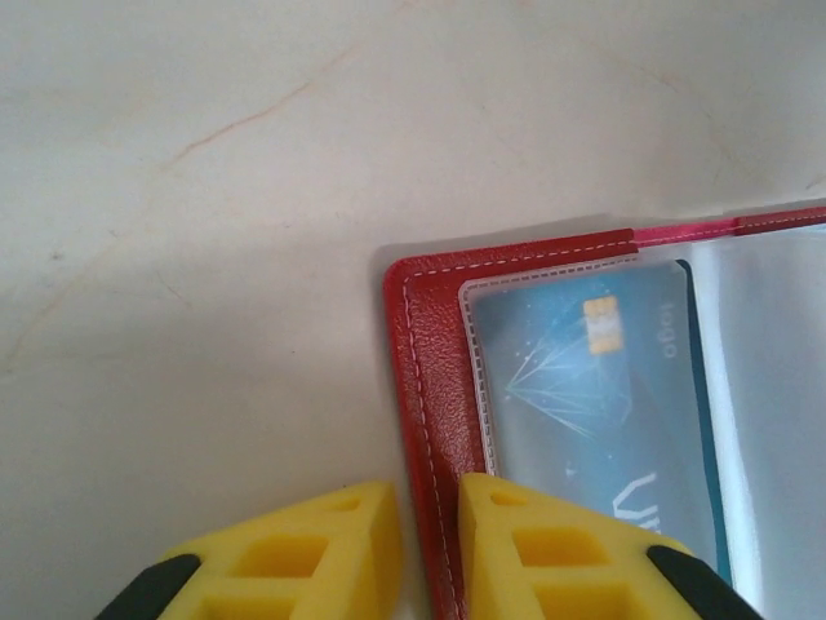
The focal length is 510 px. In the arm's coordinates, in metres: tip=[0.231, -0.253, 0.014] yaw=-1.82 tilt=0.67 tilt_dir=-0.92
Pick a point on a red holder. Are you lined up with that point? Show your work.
Red holder: pixel (434, 388)
Going straight down, the gripper lands at: (422, 498)
Gap right in the picture: about 0.002 m
Gap up in the picture: about 0.021 m
Picture right, in the arm's axes = (cos(yaw), sin(yaw)) = (cos(-1.82), sin(-1.82)) = (-0.247, -0.969)
Picture up, in the arm's axes = (-sin(yaw), cos(yaw)) = (0.969, -0.247)
Move = gap right * picture right + gap up * picture up = 0.002 * (-0.247, -0.969) + 0.021 * (0.969, -0.247) = (0.020, -0.007) m
Goal = tip + move = (0.231, -0.253) + (0.020, -0.007) = (0.251, -0.260) m
Distance to move = sqrt(0.020^2 + (-0.007)^2) = 0.021 m
Lined up (within 0.02 m)? 0.021 >= 0.02, so no
